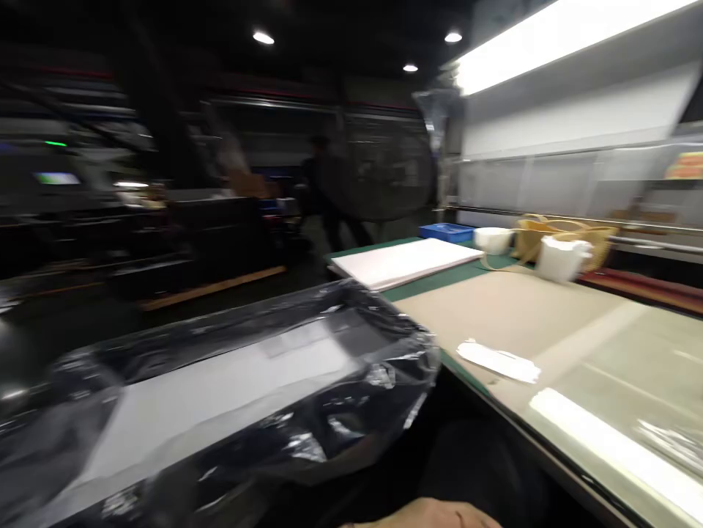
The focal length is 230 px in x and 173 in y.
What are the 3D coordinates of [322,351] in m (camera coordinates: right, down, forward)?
(-0.064, 0.271, 0.570)

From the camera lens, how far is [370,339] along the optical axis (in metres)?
0.58

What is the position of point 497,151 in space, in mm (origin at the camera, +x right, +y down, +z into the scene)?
(564, -583, 806)

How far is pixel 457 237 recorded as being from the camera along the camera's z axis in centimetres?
100.6

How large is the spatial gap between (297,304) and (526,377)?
1.687 ft

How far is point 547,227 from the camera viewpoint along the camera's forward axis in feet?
2.22

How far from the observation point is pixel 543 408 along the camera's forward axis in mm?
848

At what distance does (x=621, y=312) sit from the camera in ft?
1.38

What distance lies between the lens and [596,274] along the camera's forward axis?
54.2 centimetres

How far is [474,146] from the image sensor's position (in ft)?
2.94

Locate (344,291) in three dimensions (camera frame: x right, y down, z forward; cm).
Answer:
(-1.6, 9.8, 64.2)

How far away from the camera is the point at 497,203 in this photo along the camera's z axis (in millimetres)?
857

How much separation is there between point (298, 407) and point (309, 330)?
357 millimetres

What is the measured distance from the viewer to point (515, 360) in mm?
331
